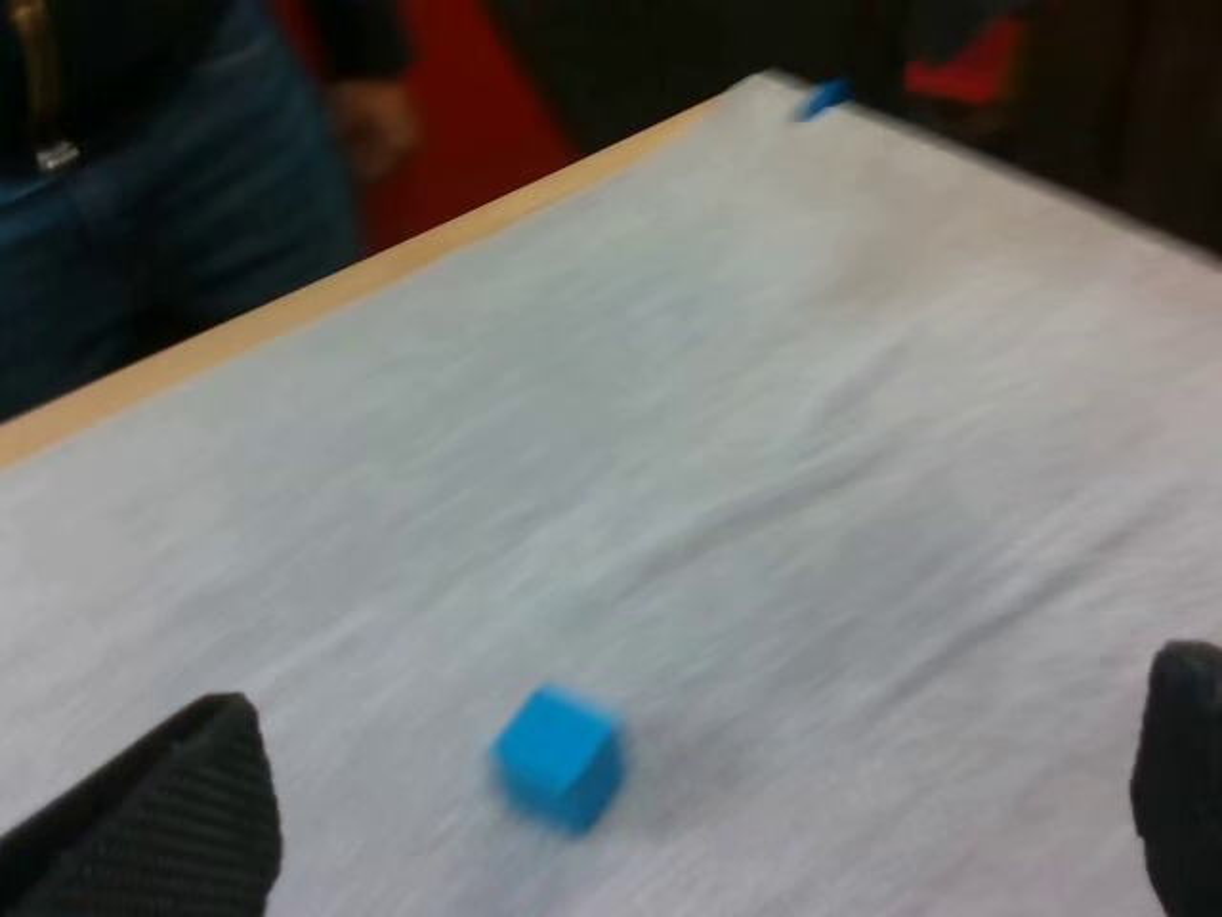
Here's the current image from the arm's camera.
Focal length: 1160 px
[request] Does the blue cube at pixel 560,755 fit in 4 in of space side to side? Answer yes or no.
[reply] Yes
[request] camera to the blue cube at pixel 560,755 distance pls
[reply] 16.8 in
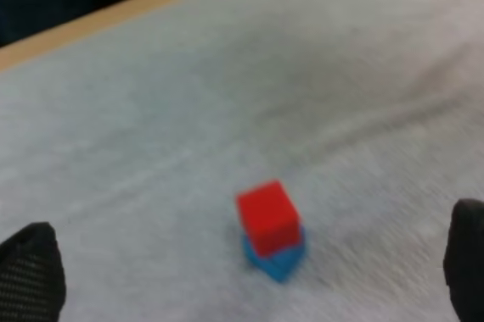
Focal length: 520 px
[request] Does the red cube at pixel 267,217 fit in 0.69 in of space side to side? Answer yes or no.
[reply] No
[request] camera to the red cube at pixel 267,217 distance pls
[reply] 15.3 in
